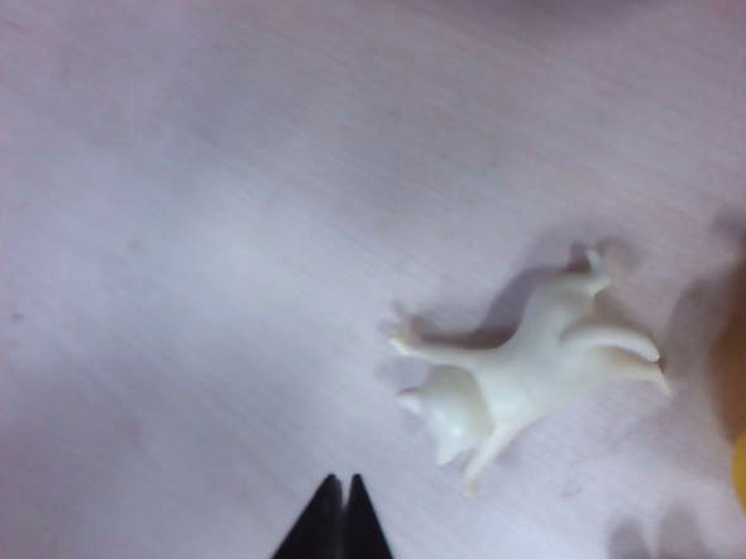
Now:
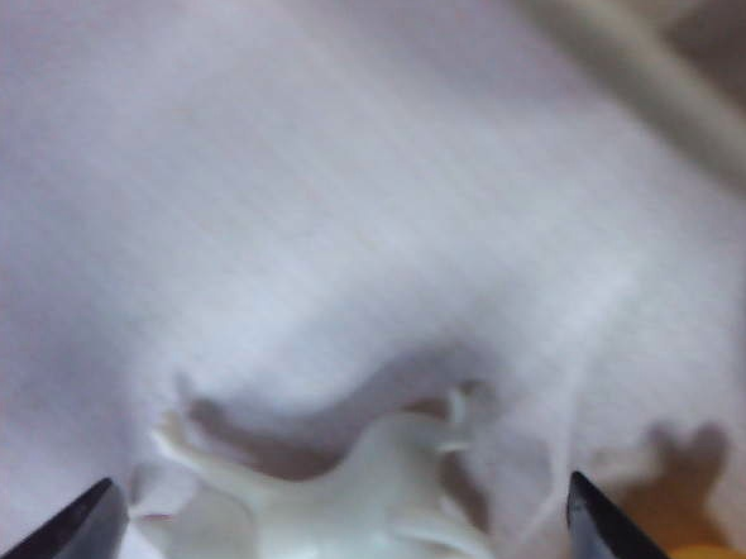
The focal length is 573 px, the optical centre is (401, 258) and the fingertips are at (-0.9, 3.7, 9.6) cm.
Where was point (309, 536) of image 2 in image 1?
[512, 373]
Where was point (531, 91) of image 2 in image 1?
out of view
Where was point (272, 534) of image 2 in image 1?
[485, 378]
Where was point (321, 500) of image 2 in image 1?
[512, 347]
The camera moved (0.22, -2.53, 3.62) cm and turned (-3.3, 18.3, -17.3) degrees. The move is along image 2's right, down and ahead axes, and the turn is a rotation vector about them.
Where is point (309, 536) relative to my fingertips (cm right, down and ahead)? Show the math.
In image 1: (512, 373)
Lens distortion: small
With the camera's turn undone = (512, 373) rotated by (3.3, -18.3, 17.3) degrees = (296, 339)
Parallax in y = 339 - 536 = -197 px
Pixels from centre = 339 - 258 = 81 px
Depth = (focal length · move down - pixels from centre · move ahead) / parallax = (573 · (-2.53) - 81 · 3.62) / (-197) = (-1449.69 - 293.22) / (-197) = -1742.91 / (-197) = 8.8 cm
Right of the camera = (x - centre x) · depth / focal length = (309 - 401) · 8.8 / 573 = -1.4 cm
Down from the camera = (y - centre y) · depth / focal length = (536 - 258) · 8.8 / 573 = 4.3 cm
From the fingertips = (right, down, depth) - fingertips = (-1.4, 4.3, 8.8) - (-0.9, 3.7, 9.6) = (-0.5, 0.6, -0.8) cm
Between the fingers? yes
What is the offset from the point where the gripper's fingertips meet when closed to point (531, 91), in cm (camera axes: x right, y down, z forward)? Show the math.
In image 1: out of view, so can't triangulate
Estimated depth ≈ 9.3 cm
Right of the camera = (x - centre x) · depth / focal length = (531 - 401) · 9.3 / 573 = 2.1 cm
Down from the camera = (y - centre y) · depth / focal length = (91 - 258) · 9.3 / 573 = -2.7 cm
From the fingertips = (right, down, depth) - fingertips = (2.1, -2.7, 9.3) - (-0.9, 3.7, 9.6) = (3.0, -6.4, -0.3) cm
Between the fingers? no
